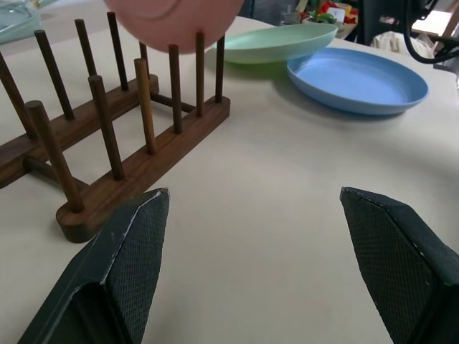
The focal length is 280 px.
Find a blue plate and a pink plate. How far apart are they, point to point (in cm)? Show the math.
Blue plate: at (349, 80), depth ≈ 41.7 cm
Pink plate: at (160, 23), depth ≈ 25.5 cm
Offset across the image ≈ 24.1 cm
Depth offset = 41.7 - 25.5 = 16.2 cm
Distance = √(offset across the image² + depth offset²) = √(24.1² + 16.2²) = 29.0 cm
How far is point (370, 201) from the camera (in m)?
0.083
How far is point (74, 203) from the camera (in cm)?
17.8
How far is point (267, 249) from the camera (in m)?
0.193
